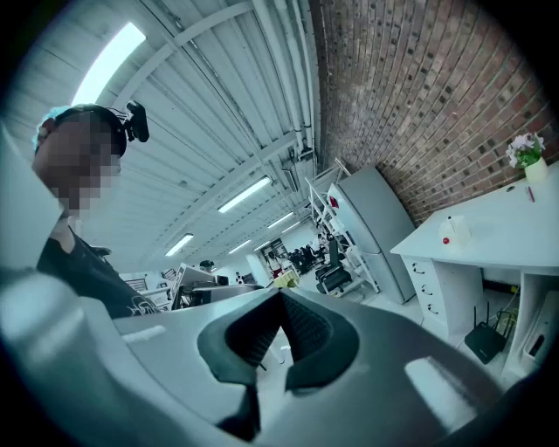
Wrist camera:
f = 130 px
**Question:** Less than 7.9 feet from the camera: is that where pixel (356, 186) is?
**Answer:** Yes.

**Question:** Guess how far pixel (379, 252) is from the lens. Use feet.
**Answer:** 3.5

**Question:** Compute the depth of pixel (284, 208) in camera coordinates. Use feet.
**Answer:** 13.3

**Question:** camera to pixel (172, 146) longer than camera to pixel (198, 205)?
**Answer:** No.

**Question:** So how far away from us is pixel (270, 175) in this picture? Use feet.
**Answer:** 9.5

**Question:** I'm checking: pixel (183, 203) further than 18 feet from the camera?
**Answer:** No.

